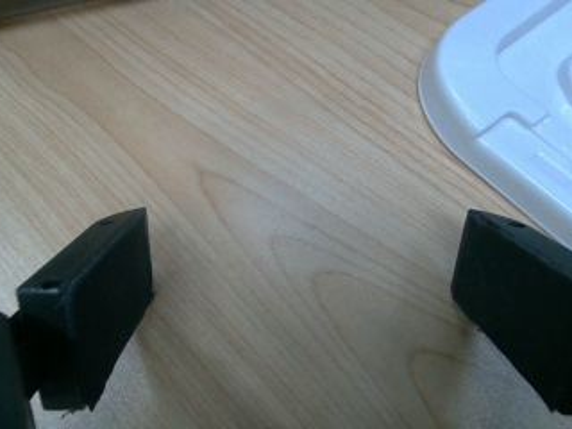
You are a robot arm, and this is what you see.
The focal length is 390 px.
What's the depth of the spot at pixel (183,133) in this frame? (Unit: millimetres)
Around 124 millimetres.

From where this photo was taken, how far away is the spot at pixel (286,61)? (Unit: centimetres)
Roughly 14.1 centimetres from the viewpoint.

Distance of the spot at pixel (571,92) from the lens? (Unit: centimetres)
Depth: 12.8 centimetres.

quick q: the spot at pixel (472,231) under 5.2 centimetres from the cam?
Nope.

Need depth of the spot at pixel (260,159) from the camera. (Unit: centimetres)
Depth: 12.0 centimetres.

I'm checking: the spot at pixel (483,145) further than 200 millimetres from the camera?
Nope.

